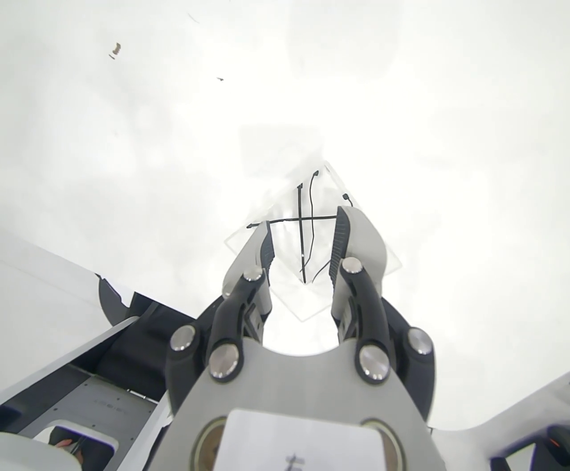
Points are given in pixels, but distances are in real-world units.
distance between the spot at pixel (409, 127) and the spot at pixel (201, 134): 16.3 cm
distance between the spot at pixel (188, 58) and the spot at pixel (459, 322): 34.1 cm
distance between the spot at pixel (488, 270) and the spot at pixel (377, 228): 11.4 cm
